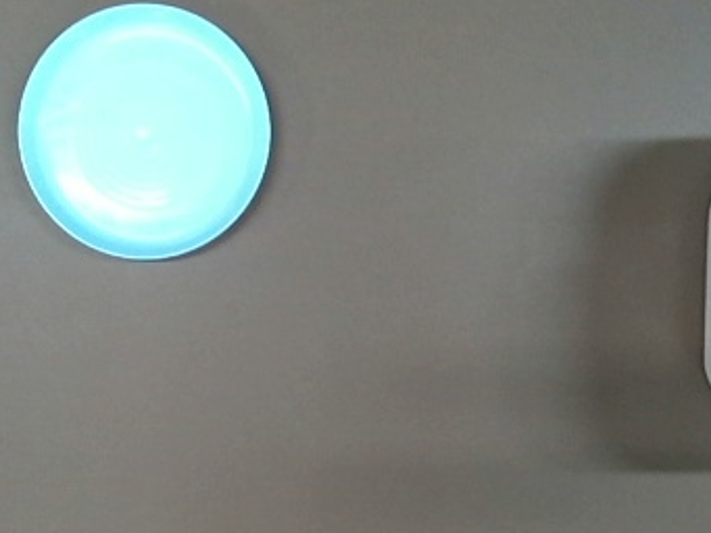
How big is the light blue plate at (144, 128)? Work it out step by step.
True size ≈ 18.5 cm
Edge pixels: (144, 5), (144, 259)
Size in pixels = 259 - 5 = 254 px
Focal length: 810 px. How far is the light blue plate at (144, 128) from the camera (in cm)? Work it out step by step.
Depth = focal length × true size / size in pixels = 810 × 18.5 / 254 = 59.0 cm
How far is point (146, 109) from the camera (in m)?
0.604
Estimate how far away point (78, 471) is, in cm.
63.1
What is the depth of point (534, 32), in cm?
60.4
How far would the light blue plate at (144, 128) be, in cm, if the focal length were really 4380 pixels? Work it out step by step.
Depth = focal length × true size / size in pixels = 4380 × 18.5 / 254 = 319.0 cm
